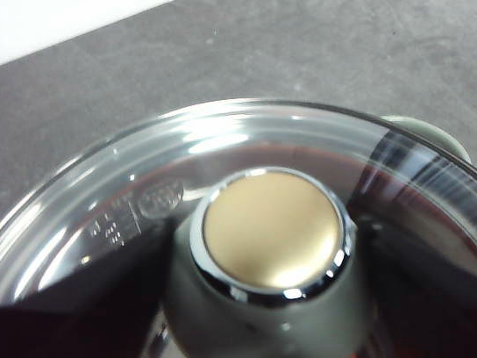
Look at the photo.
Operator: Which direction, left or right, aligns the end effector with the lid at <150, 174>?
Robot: Left
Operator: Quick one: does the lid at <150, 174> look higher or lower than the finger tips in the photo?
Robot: Higher
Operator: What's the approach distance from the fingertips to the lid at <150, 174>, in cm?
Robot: 8.6 centimetres
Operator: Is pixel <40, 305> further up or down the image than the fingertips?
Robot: Down
